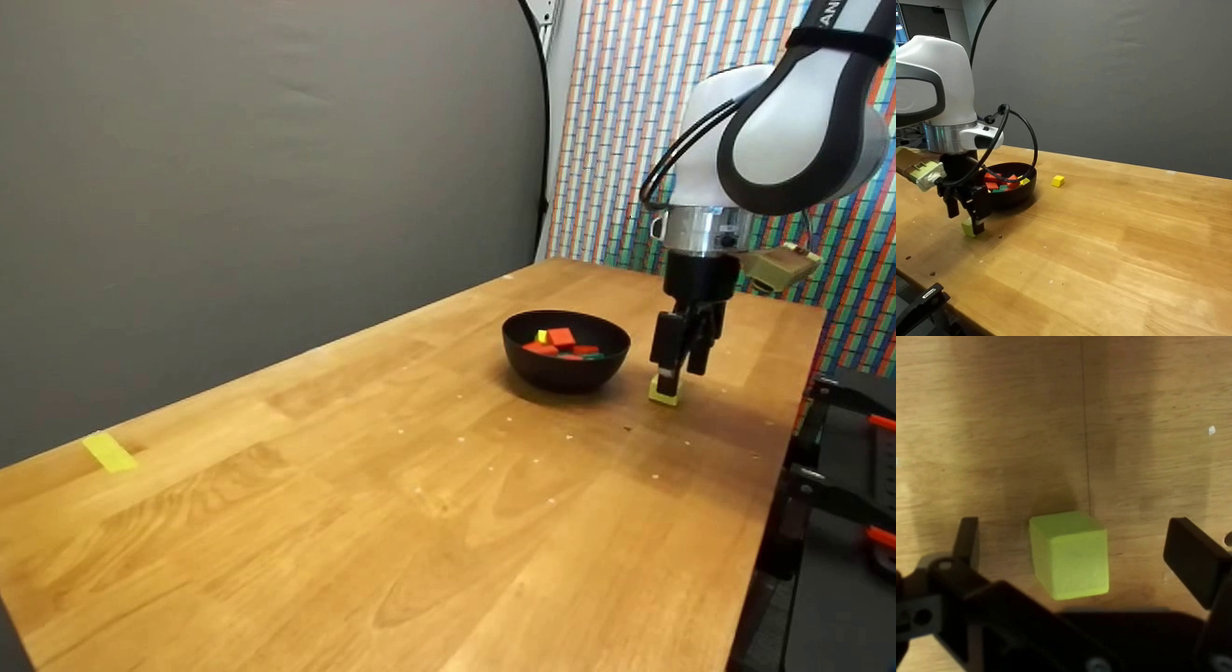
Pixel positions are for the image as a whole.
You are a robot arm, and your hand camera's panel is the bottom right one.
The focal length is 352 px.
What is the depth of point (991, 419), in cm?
17.0
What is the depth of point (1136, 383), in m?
0.17
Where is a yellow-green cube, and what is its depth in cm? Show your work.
Location: (1073, 560)
Opposite edges: (1065, 512), (1075, 598)
Apparent span = sqrt((1075 - 1065)^2 + (598 - 512)^2) = 87 px
Real span ≈ 4.3 cm
Distance = focal length * real span / apparent span = 352 * 4.3 / 87 = 17.4 cm
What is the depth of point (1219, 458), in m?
0.18
